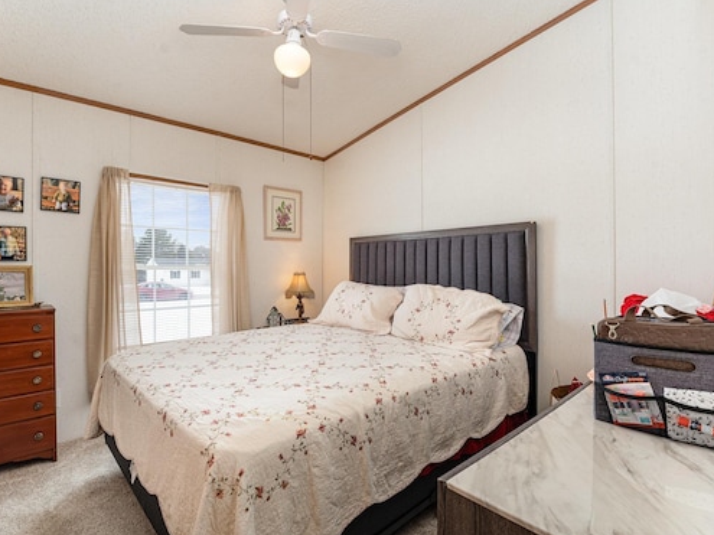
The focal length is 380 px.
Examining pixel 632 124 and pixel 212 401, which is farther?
pixel 632 124

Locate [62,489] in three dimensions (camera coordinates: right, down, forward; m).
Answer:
(-1.69, 1.27, 2.10)

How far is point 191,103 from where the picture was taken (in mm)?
3016

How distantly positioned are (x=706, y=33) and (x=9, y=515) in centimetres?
433

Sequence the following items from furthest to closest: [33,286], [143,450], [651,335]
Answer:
[33,286] > [143,450] > [651,335]

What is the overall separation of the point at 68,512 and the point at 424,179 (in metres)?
3.27

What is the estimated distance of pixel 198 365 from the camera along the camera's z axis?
2.02 m

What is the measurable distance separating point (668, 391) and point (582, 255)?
1.45 m

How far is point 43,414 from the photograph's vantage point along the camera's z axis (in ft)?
7.73

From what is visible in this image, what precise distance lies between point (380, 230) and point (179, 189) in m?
1.91

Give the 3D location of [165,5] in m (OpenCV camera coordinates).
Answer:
(-1.07, -1.45, 2.02)

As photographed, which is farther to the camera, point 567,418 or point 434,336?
point 434,336

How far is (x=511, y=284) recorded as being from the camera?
2.77 m

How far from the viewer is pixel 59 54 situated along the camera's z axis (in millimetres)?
2288

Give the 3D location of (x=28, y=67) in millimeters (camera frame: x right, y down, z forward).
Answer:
(-2184, -1331, 2354)

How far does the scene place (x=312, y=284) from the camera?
441cm

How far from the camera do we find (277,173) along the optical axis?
13.3 feet

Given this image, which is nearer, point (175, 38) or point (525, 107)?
point (175, 38)

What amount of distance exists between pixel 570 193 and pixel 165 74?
288cm

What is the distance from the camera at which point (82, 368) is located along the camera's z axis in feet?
9.25

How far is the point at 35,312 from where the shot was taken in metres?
2.31

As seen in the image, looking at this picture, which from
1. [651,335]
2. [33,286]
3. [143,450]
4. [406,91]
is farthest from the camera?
[406,91]

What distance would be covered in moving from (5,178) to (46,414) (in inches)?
64.5
